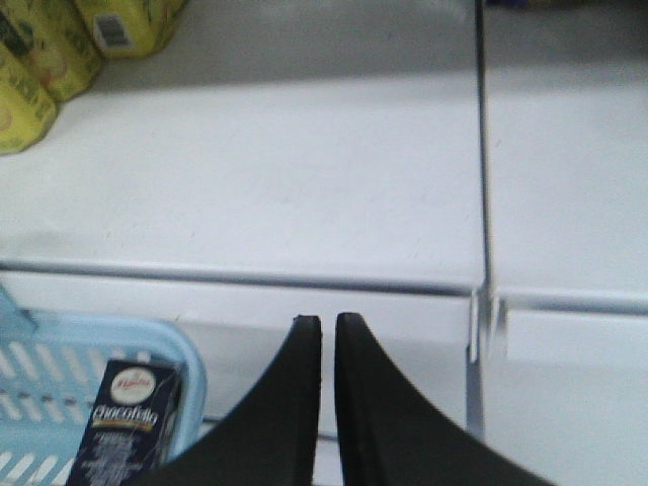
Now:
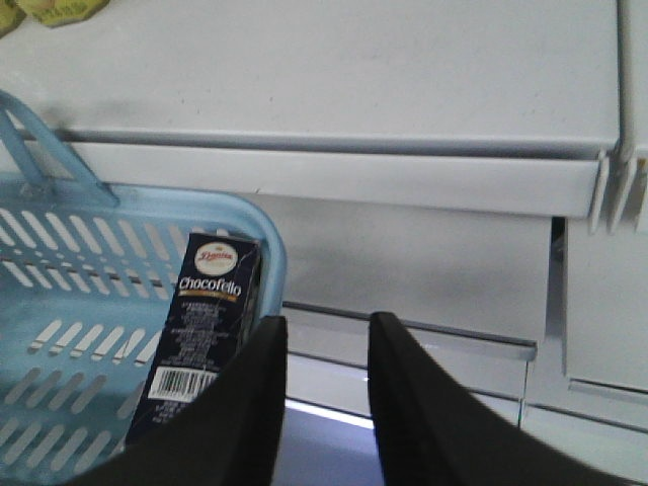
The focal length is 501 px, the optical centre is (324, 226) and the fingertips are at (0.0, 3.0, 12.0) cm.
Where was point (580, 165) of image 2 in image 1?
[456, 302]
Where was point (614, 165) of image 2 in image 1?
[482, 303]
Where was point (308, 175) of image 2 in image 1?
[225, 304]
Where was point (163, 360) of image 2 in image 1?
out of view
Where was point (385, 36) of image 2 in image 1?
[296, 184]
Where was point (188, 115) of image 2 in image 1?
[113, 248]
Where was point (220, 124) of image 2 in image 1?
[143, 257]
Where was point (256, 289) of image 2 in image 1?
[174, 413]
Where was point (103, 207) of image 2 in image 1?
[21, 332]
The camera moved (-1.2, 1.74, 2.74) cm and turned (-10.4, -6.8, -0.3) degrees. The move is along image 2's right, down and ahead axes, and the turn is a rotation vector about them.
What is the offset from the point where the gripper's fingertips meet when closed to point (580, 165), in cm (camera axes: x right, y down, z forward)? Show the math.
Match in image 1: (456, 302)
Lens distortion: small
Without the rotation = (456, 302) rotated by (10.4, 6.8, 0.3) degrees = (520, 212)
Disparity in x = 520 - 580 = -60 px
Pixels from centre = 520 - 324 = 196 px
Depth = (focal length * move right - pixels from centre * move ahead) / disparity = (501 * (-1.2) - 196 * 2.74) / (-60) = (-601.2 - 537.04) / (-60) = -1138.24 / (-60) = 19.0 cm
Right of the camera = (x - centre x) * depth / focal length = (580 - 324) * 19.0 / 501 = 9.7 cm
Down from the camera = (y - centre y) * depth / focal length = (165 - 226) * 19.0 / 501 = -2.3 cm
Offset = (right, down, depth) - fingertips = (9.7, -2.3, 19.0) - (0.0, 3.0, 12.0) = (9.7, -5.3, 7.0) cm
Would closing now pinch that exact spot? no
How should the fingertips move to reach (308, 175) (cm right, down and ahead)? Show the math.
Match in image 1: (225, 304)
Lens distortion: small
Without the rotation = (225, 304) rotated by (10.4, 6.8, 0.3) degrees = (286, 211)
Disparity in y = 211 - 175 = 36 px
Pixels from centre = 211 - 226 = -15 px
Depth = (focal length * move down - pixels from centre * move ahead) / disparity = (501 * 1.74 - (-15) * 2.74) / 36 = (871.74 - (-41.1)) / 36 = 912.84 / 36 = 25.4 cm
Right of the camera = (x - centre x) * depth / focal length = (308 - 324) * 25.4 / 501 = -0.8 cm
Down from the camera = (y - centre y) * depth / focal length = (175 - 226) * 25.4 / 501 = -2.6 cm
Offset = (right, down, depth) - fingertips = (-0.8, -2.6, 25.4) - (0.0, 3.0, 12.0) = (-0.8, -5.6, 13.4) cm
Would closing now pinch that exact spot? no
